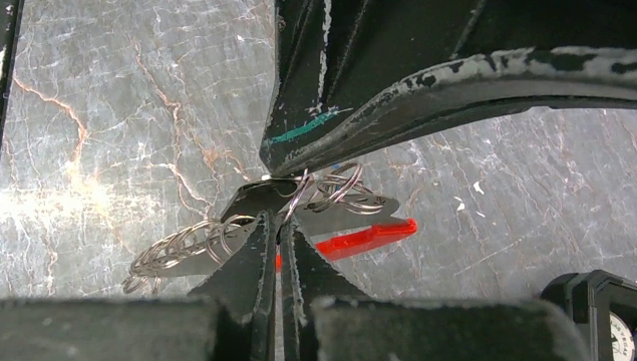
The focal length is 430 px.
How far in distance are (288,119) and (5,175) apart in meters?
0.230

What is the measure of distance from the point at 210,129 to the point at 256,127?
0.113 ft

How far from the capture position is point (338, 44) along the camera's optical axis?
0.344ft

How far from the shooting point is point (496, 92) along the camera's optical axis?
0.069 metres

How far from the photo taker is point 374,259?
1.036ft

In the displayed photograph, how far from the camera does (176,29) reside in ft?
1.077

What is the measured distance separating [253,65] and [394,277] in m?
0.193

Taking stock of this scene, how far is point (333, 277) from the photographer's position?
91 mm

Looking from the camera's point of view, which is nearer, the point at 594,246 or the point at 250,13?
the point at 250,13

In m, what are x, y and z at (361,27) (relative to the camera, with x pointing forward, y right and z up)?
(0.102, 0.010, 0.036)

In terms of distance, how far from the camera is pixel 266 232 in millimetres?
123

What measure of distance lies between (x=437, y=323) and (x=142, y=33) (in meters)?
0.342

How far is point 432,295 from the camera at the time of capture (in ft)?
1.051

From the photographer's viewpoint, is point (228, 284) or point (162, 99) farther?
point (162, 99)

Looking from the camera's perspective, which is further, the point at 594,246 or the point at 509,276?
the point at 594,246

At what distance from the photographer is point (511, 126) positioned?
0.395 metres

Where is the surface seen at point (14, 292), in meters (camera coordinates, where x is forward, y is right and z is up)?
(0.241, -0.178, -0.066)

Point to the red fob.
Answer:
[365, 238]
